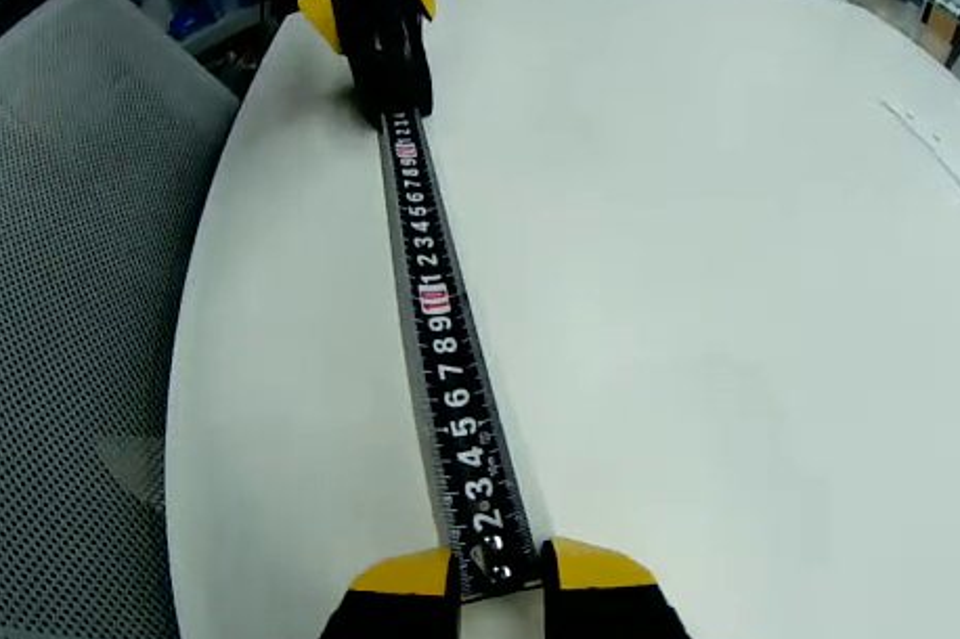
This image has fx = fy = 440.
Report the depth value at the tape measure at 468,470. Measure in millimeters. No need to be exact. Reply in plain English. The tape measure at 468,470 has a depth from the camera of 129 millimeters.
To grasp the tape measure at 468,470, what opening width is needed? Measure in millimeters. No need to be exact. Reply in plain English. From the image, the width of the tape measure at 468,470 is estimated at 26 millimeters.
